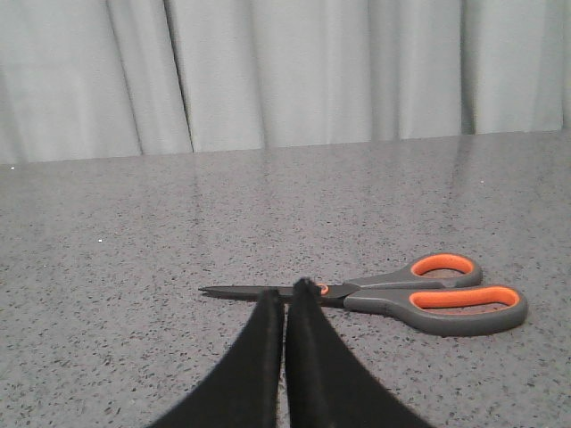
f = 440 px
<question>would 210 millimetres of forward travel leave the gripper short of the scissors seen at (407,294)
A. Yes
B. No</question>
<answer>B</answer>
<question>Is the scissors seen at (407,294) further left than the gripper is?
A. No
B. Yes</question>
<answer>A</answer>
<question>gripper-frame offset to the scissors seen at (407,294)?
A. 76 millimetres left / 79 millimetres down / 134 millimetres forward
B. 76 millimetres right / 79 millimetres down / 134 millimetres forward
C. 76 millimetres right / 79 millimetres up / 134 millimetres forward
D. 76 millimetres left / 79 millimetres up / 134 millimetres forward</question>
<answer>B</answer>
